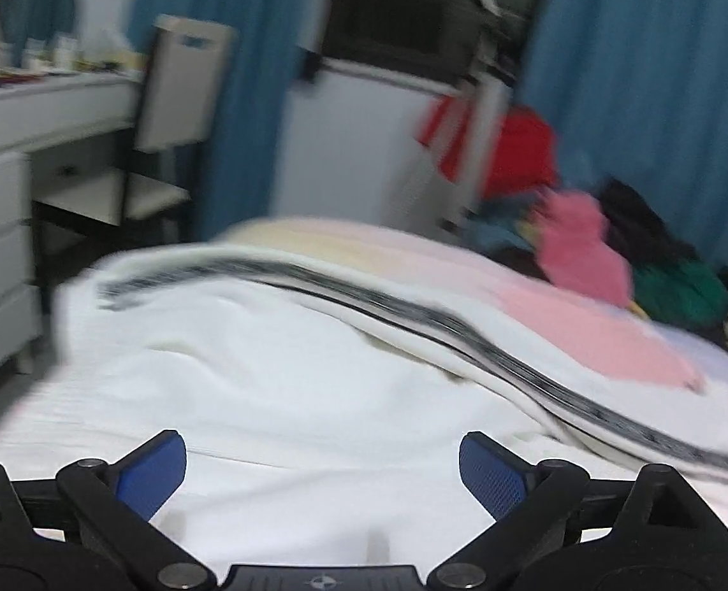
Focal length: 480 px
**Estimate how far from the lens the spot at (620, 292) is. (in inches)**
45.7

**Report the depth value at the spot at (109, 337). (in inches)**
13.0

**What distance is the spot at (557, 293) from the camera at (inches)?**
25.5

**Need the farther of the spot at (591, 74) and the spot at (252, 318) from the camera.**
spot at (591, 74)

